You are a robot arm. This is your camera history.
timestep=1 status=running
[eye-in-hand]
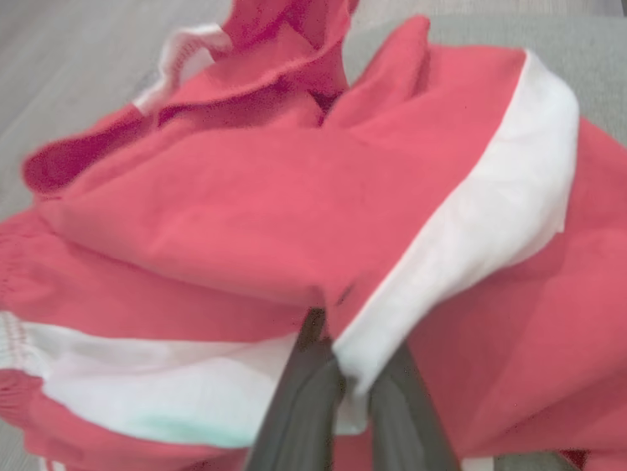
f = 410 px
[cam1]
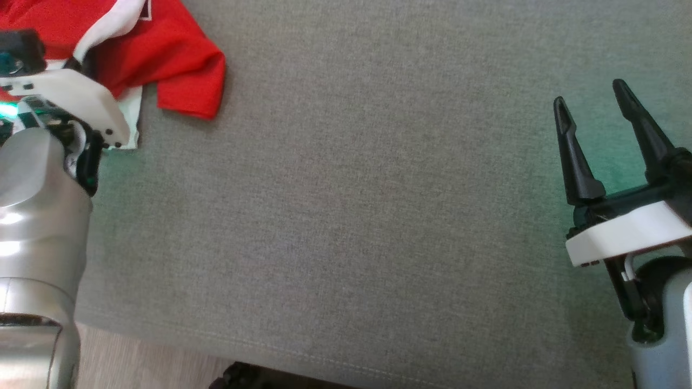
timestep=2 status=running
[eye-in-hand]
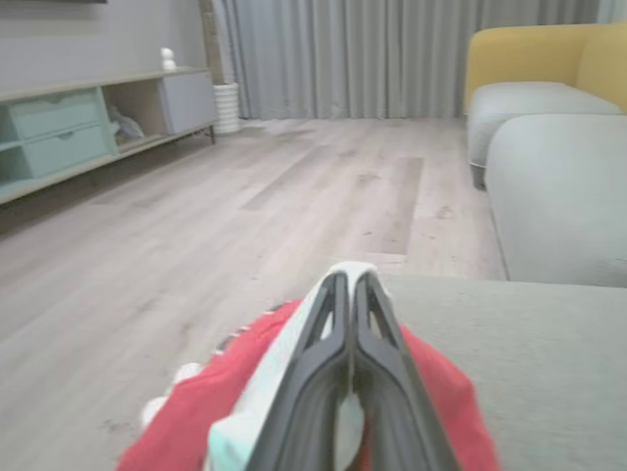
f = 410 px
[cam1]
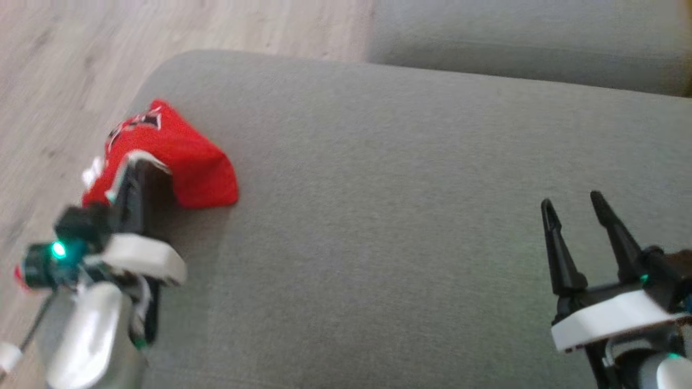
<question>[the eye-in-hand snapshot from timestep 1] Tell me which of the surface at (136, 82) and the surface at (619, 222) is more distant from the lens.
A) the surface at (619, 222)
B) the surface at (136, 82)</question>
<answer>B) the surface at (136, 82)</answer>
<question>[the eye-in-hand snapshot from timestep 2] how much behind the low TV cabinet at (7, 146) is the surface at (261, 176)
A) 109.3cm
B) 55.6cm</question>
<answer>B) 55.6cm</answer>
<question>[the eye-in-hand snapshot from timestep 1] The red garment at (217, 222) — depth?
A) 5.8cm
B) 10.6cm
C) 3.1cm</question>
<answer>B) 10.6cm</answer>
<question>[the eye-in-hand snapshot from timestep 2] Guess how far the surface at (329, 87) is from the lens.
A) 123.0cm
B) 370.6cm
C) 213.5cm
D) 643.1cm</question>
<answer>B) 370.6cm</answer>
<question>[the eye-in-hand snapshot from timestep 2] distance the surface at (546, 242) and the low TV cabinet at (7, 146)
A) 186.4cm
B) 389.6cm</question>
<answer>A) 186.4cm</answer>
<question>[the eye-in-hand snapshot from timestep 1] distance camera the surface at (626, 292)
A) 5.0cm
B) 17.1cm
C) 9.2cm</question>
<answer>C) 9.2cm</answer>
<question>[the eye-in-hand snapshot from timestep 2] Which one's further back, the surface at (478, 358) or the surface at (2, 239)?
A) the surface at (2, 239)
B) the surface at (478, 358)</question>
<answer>A) the surface at (2, 239)</answer>
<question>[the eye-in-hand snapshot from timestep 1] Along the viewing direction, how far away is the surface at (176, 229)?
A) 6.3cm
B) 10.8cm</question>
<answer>B) 10.8cm</answer>
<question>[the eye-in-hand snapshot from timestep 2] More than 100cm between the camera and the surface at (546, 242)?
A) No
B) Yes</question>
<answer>A) No</answer>
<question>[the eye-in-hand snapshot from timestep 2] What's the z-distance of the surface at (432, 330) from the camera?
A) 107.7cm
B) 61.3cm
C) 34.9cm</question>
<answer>C) 34.9cm</answer>
